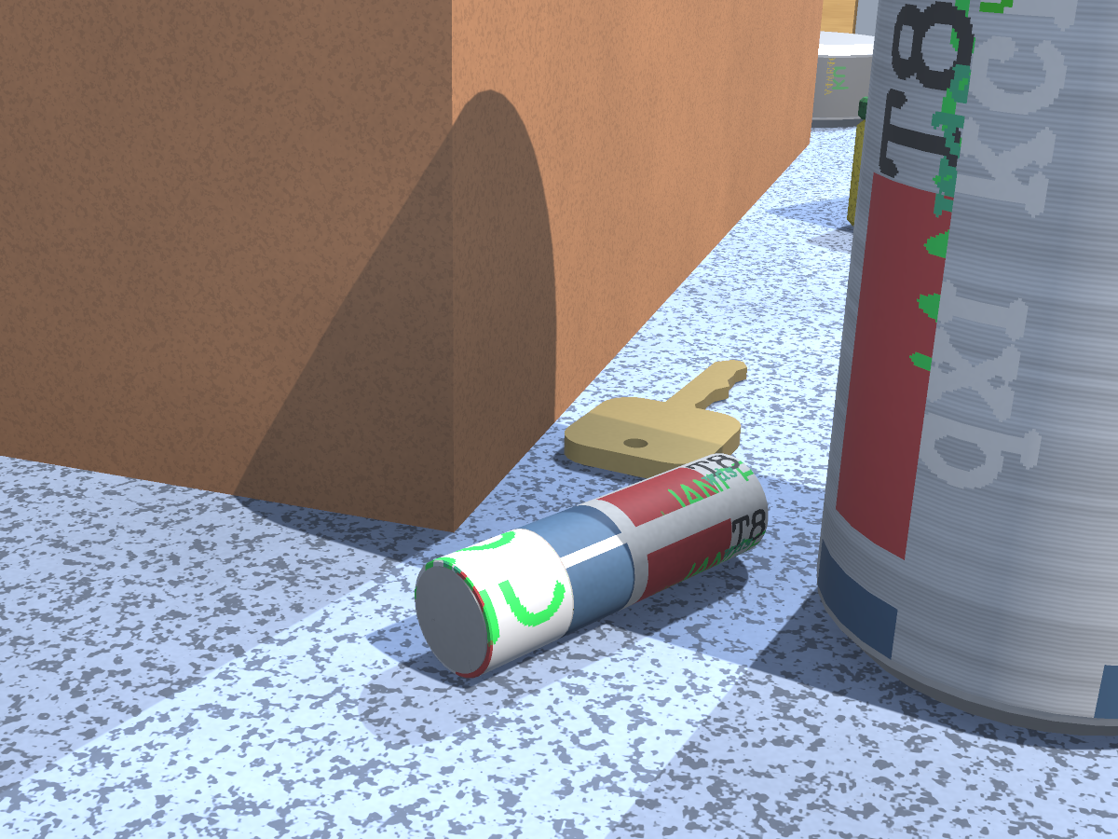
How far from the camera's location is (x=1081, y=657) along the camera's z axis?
136mm

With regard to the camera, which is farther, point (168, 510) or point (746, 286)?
point (746, 286)

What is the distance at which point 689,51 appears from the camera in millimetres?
292

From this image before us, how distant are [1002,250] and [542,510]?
0.286 ft

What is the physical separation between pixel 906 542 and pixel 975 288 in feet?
0.098

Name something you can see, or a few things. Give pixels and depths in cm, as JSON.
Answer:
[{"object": "key", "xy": [659, 427], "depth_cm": 21.8}]

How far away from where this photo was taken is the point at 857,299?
14.7 cm

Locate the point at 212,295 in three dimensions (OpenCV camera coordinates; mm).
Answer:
(-50, -18, 186)

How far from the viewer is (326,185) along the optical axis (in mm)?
174

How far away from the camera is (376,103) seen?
0.168 m

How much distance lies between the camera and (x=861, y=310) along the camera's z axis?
0.477 ft

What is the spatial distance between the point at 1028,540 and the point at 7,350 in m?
0.151

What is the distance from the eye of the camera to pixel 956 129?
127 mm

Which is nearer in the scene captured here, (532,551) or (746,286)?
(532,551)

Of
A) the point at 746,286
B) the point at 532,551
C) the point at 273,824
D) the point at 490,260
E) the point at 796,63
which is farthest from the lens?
the point at 796,63

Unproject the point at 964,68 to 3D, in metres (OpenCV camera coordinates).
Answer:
(0.039, -0.034, 0.125)

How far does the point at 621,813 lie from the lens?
0.129 meters

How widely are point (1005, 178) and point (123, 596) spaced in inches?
4.61
